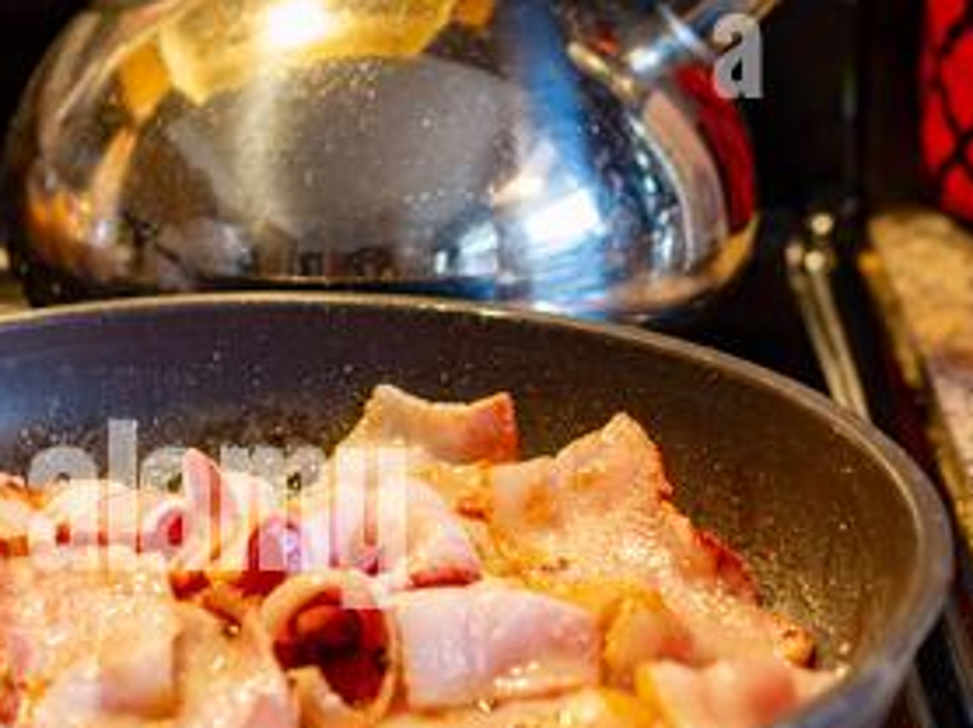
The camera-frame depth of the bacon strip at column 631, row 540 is 70 centimetres.
